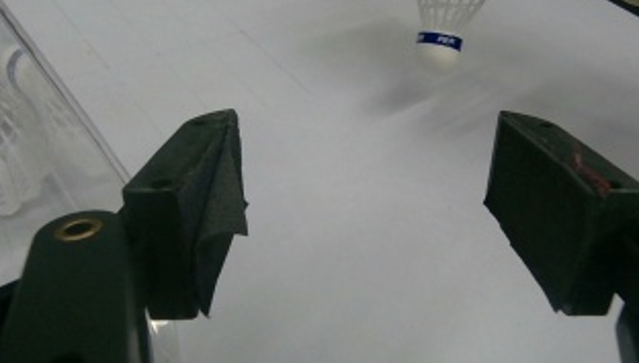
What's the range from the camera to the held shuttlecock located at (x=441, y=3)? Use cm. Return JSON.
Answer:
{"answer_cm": 23.1}
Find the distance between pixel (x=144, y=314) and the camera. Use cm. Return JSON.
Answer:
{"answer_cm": 6.4}
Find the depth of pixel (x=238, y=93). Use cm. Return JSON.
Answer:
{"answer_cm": 26.5}
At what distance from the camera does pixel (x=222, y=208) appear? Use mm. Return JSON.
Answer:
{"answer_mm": 91}
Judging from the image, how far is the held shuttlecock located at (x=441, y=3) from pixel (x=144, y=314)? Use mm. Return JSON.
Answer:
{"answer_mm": 221}
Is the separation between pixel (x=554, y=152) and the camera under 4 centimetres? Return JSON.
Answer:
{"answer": false}
